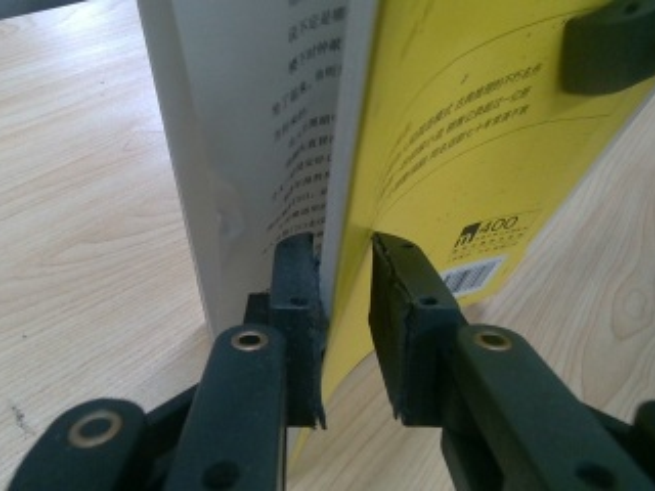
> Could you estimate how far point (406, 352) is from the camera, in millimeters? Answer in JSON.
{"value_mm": 77}
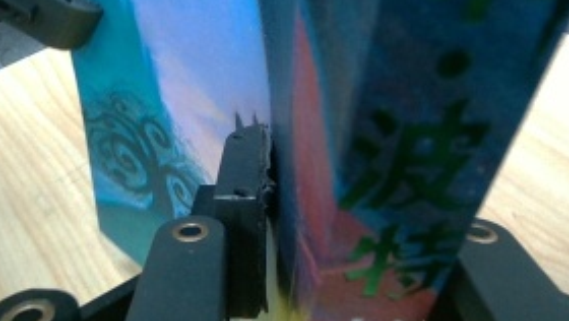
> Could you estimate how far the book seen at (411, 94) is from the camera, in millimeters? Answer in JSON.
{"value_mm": 40}
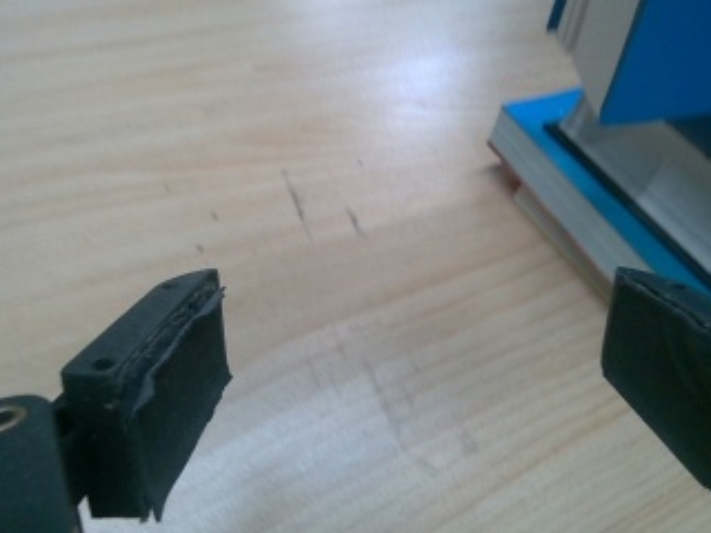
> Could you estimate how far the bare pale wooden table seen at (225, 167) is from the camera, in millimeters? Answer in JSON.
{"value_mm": 222}
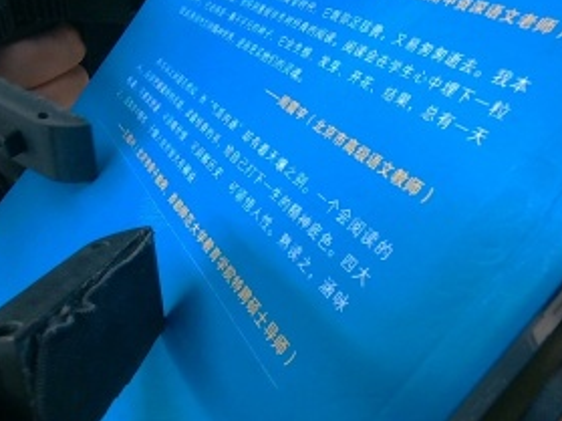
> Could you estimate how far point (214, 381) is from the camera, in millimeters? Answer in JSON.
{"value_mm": 74}
